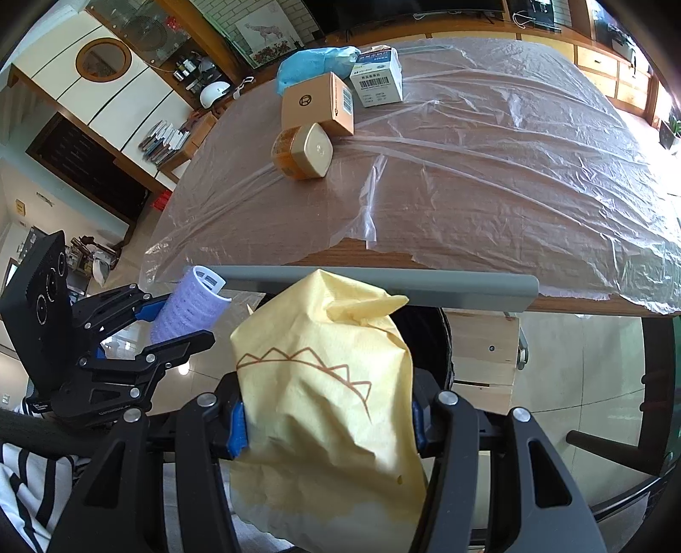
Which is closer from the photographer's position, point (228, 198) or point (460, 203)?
point (460, 203)

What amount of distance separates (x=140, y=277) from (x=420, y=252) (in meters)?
0.405

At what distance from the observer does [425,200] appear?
17.4 cm

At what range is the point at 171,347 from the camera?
15.5 centimetres

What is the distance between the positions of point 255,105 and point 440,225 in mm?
435

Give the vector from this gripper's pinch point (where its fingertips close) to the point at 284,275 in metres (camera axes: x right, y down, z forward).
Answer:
(-0.032, -0.044, 0.050)

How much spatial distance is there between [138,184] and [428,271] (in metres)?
3.687

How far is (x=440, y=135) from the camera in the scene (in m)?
0.190

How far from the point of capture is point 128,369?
130 mm

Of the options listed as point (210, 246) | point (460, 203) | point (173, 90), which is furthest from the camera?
point (173, 90)

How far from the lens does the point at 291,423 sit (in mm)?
73

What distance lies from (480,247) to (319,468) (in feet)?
0.495

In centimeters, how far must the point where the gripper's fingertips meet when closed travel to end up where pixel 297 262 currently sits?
9.5

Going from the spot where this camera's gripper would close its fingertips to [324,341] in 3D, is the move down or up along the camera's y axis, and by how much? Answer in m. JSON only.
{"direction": "up", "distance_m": 0.018}

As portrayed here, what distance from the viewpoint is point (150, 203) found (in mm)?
2627

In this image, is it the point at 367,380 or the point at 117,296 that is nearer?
the point at 367,380

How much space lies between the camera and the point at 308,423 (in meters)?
0.072

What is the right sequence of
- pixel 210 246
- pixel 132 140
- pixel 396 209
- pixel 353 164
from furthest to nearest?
pixel 132 140 > pixel 210 246 > pixel 353 164 > pixel 396 209

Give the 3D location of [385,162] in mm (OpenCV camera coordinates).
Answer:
(49, -106, 203)

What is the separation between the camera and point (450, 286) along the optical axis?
128 millimetres

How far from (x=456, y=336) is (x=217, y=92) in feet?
7.080

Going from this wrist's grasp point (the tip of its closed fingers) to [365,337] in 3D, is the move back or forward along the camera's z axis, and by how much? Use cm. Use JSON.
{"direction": "back", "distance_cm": 3.9}

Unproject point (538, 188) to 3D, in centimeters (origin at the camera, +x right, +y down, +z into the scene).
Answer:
(15.6, -7.3, 13.7)

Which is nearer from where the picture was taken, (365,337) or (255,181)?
(365,337)

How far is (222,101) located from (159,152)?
1.957 feet

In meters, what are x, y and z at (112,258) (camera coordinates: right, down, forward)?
(-2.915, -0.382, 2.626)

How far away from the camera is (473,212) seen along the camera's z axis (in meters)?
0.155
